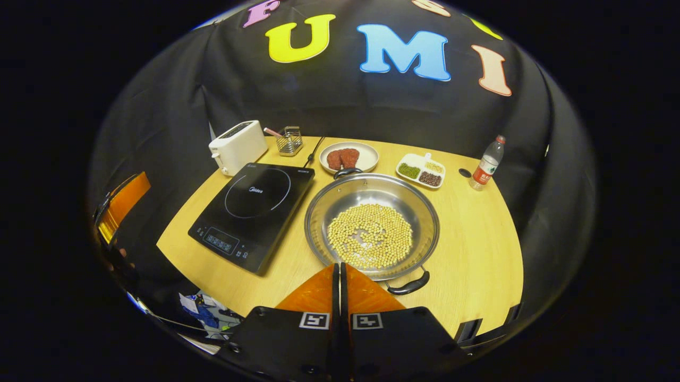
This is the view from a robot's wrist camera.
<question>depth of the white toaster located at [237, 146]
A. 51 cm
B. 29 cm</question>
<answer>A</answer>
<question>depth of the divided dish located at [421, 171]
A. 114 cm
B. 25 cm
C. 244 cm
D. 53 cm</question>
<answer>D</answer>
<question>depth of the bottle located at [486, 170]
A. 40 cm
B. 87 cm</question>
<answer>A</answer>
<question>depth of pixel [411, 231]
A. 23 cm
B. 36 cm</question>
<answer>B</answer>
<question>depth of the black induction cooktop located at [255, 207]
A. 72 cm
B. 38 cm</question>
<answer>B</answer>
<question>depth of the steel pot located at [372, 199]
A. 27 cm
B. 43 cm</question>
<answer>B</answer>
